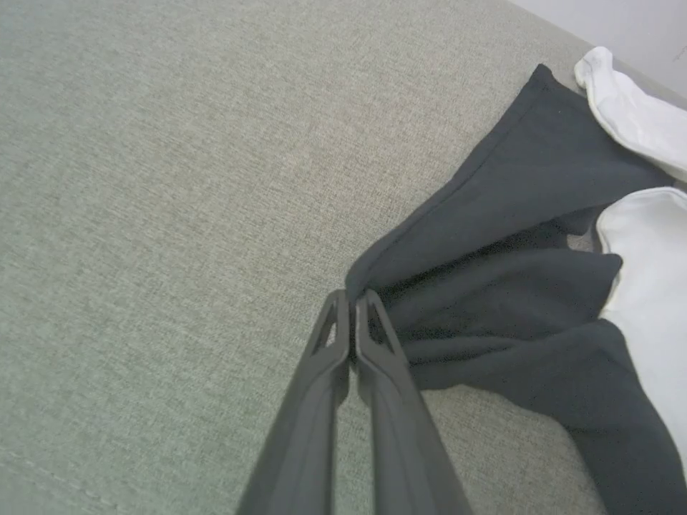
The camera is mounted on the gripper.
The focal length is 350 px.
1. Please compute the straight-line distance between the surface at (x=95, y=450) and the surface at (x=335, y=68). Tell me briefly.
Looks like 20.4 cm.
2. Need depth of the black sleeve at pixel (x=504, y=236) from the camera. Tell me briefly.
Close to 15.0 cm.
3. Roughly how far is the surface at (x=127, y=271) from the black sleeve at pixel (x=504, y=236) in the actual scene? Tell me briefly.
I'd say 15.3 cm.
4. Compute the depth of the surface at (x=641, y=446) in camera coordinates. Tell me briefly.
12.1 cm from the camera.
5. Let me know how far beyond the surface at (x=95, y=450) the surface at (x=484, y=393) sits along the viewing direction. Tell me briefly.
The surface at (x=484, y=393) sits 2.3 cm further back.
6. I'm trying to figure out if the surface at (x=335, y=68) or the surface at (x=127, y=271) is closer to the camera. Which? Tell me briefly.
The surface at (x=127, y=271) is closest.
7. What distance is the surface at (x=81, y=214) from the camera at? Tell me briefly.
I'd estimate 14.2 cm.
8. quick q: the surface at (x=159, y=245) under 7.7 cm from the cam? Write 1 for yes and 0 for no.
0
